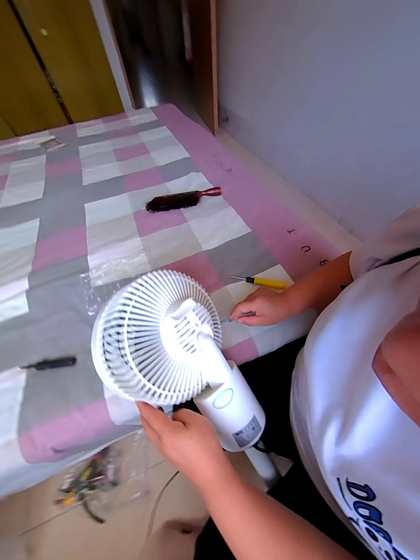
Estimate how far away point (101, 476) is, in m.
0.606
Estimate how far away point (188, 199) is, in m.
0.760
